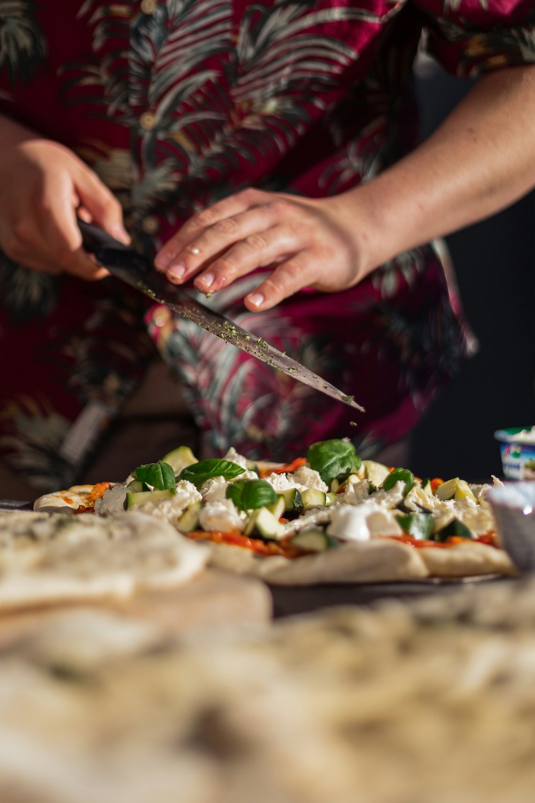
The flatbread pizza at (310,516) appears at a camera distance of 86.8 cm.
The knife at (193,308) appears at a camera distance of 97.2 cm.
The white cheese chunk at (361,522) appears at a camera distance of 81.3 cm.
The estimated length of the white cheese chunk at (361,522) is 4.4 cm.
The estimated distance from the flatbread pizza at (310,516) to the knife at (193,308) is 20.7 cm.
